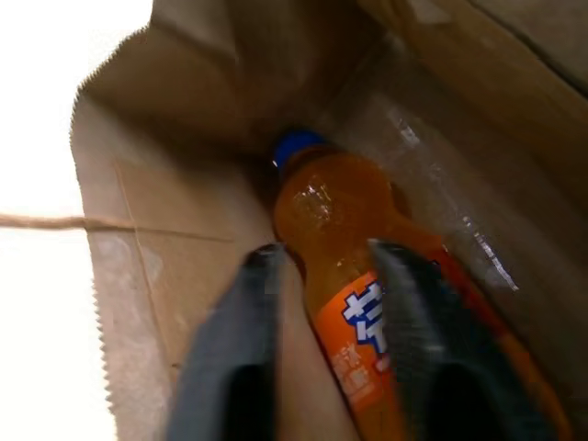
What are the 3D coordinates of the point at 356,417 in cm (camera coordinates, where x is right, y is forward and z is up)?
(1.9, 10.3, -5.6)

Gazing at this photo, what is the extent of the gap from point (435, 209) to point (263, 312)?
9.0 cm

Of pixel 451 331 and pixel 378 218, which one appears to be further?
pixel 378 218

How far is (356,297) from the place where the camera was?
0.108 metres

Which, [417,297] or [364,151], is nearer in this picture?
[417,297]

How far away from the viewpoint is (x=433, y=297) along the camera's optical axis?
0.238 feet

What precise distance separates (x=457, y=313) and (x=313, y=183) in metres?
0.070

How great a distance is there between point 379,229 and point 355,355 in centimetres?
4.0

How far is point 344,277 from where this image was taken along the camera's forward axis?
11.3 centimetres

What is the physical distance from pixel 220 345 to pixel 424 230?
0.083 m

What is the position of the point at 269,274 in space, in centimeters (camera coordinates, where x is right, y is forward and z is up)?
(-0.4, 8.0, -1.2)

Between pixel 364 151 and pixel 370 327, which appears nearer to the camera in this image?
pixel 370 327

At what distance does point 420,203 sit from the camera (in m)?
0.137

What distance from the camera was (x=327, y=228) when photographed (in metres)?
0.122

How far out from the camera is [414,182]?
5.49 inches

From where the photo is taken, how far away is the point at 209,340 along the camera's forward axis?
0.219ft

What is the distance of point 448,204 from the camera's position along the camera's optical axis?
131mm

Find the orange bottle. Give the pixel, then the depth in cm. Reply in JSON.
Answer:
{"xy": [367, 303], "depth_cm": 10.6}
